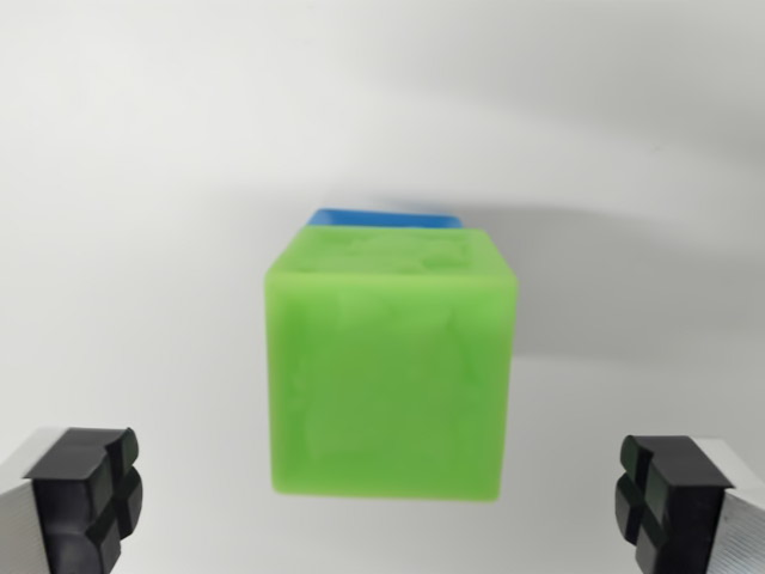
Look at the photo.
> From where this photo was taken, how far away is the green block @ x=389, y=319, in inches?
5
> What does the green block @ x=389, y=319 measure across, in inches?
2
